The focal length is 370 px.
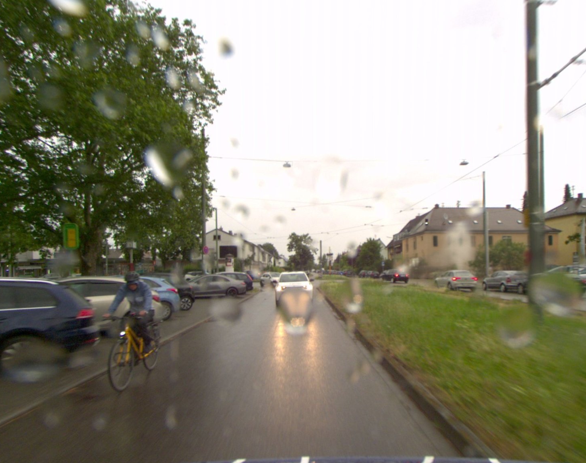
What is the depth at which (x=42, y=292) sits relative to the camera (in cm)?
606

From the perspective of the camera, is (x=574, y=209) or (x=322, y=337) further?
(x=574, y=209)

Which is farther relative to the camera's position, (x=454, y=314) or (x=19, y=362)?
(x=454, y=314)

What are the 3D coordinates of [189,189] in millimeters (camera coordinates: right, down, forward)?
(-7437, -2948, 27648)

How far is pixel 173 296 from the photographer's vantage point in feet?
39.7

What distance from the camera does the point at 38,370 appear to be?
5584mm

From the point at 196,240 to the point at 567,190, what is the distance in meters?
72.4

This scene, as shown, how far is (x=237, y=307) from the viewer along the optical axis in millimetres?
17307

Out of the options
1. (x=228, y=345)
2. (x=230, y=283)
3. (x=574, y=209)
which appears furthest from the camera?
(x=574, y=209)

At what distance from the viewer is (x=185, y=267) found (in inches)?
2393

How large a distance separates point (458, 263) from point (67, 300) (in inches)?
2093

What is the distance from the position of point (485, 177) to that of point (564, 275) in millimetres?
23699

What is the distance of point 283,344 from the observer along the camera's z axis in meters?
8.13

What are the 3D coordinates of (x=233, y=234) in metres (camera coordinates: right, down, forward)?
(-10.98, 0.89, 70.40)

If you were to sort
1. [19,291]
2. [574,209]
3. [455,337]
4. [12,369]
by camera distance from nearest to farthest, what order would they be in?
1. [12,369]
2. [19,291]
3. [455,337]
4. [574,209]

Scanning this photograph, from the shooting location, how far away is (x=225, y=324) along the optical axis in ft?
38.5

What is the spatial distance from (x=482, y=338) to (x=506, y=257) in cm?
5272

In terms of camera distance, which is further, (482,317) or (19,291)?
(482,317)

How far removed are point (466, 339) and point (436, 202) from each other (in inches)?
2189

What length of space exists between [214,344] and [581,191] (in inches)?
2870

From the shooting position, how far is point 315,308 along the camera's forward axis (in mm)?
15057

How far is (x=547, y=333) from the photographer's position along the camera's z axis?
6217mm

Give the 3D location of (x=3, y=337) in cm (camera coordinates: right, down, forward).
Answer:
(-426, 157, 544)
